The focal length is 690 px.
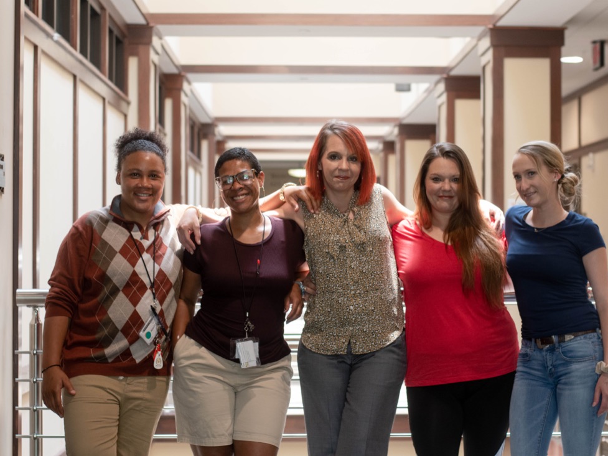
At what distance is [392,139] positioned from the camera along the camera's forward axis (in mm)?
16725

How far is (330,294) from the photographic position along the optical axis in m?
2.30

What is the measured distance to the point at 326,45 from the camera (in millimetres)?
10167

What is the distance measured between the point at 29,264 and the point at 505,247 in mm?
3247

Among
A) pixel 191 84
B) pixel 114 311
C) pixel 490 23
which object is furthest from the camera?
pixel 191 84

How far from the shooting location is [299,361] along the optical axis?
2352mm

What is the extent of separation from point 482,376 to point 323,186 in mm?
853

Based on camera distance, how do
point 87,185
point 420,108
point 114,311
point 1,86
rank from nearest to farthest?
1. point 114,311
2. point 1,86
3. point 87,185
4. point 420,108

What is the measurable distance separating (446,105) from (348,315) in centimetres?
843

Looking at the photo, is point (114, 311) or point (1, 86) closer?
point (114, 311)

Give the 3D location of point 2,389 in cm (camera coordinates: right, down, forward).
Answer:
(-122, 66, 281)

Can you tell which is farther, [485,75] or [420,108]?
[420,108]

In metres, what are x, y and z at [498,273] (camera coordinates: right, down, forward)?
(0.66, 0.15, 2.32)

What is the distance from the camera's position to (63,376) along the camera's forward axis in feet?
7.20

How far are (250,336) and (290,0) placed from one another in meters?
5.96

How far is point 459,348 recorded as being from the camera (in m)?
2.27

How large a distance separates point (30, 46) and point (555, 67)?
5.38m

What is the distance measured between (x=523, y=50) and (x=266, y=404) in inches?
246

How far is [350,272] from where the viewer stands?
2.29m

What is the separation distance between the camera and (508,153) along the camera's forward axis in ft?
24.3

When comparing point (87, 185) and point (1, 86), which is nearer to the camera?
point (1, 86)

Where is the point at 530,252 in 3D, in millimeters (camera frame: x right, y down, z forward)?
(756, 81, 2272)

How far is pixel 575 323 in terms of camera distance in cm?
221
